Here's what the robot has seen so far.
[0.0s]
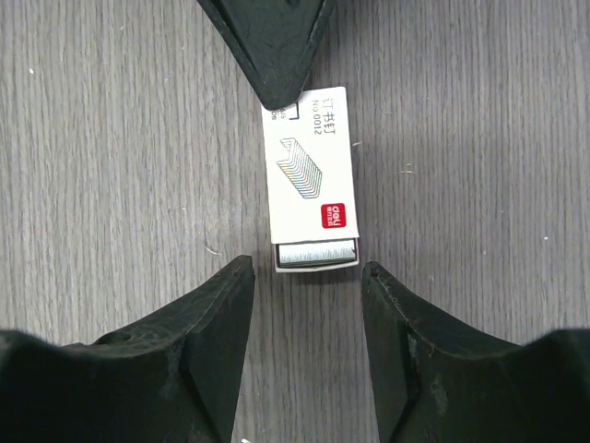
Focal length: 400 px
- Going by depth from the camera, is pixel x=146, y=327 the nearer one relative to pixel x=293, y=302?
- Yes.
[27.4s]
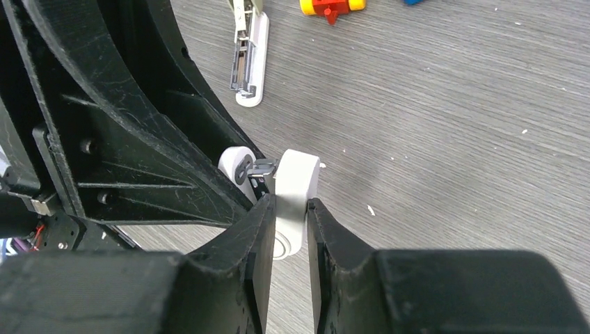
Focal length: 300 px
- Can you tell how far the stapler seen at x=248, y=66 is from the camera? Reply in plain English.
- Roughly 312 mm from the viewpoint.
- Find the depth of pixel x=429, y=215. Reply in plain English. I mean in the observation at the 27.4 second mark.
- Maybe 257 mm.
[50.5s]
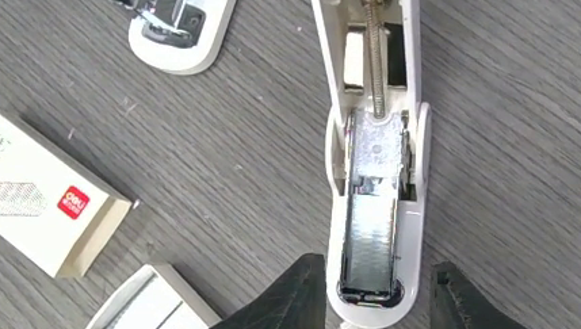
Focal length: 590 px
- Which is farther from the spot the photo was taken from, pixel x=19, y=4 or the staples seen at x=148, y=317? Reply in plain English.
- I think pixel x=19, y=4.
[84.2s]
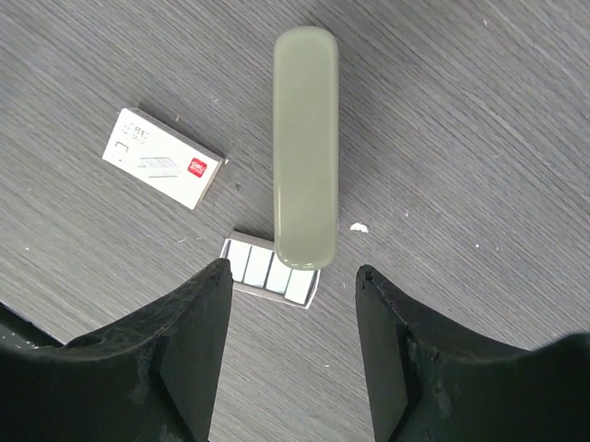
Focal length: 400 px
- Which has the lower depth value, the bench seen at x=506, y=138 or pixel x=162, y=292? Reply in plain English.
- The bench seen at x=506, y=138, I think.
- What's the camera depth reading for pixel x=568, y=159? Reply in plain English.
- Pixel x=568, y=159 sits about 206 mm away.
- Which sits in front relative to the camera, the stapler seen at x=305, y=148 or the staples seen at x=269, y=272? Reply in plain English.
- The stapler.
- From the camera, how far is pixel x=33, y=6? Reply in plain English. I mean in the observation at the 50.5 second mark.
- That's 227 mm.
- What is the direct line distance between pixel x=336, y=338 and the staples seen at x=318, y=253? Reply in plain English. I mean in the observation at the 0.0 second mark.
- Somewhere around 40 mm.
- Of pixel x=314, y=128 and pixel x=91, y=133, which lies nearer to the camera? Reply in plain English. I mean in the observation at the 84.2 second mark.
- The closer one is pixel x=314, y=128.
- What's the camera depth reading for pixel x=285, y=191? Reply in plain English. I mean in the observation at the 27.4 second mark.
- It's 137 mm away.
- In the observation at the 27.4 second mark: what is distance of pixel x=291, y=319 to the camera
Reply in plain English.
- I'd estimate 291 mm.
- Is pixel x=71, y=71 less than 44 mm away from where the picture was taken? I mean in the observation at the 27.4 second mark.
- No.
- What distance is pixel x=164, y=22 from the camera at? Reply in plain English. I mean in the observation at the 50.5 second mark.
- 186 mm, roughly.
